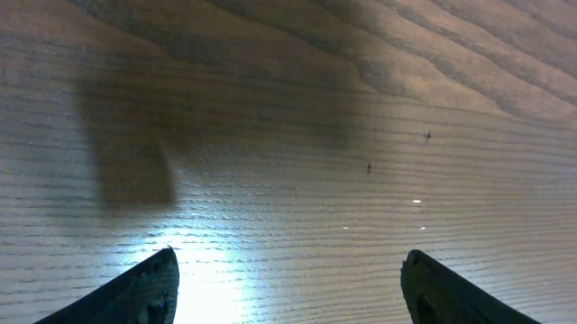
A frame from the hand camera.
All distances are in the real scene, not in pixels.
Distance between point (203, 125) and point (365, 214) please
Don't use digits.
nine centimetres
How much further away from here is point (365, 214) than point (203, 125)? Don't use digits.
four centimetres
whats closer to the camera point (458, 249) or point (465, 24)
point (465, 24)
